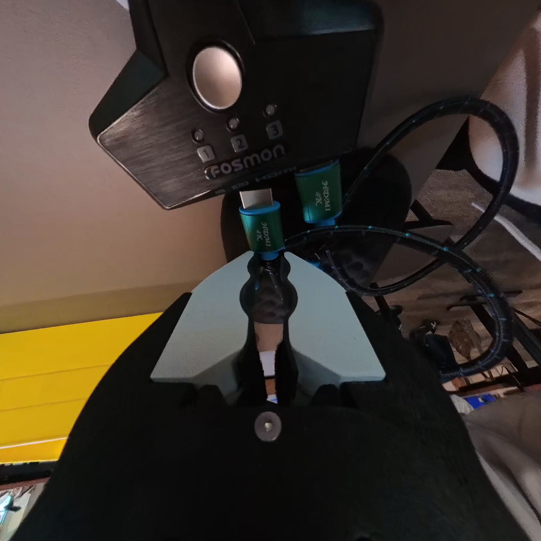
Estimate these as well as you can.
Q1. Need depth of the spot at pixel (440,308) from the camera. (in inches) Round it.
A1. Roughly 84 inches from the viewpoint.

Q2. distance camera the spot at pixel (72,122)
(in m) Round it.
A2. Approximately 0.10 metres.

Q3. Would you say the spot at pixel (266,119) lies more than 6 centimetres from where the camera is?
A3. Yes

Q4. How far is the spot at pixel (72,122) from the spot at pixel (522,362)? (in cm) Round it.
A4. ~247 centimetres

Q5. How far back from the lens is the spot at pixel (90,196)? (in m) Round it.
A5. The depth is 0.13 metres.

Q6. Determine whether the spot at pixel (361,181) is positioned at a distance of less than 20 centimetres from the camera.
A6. Yes

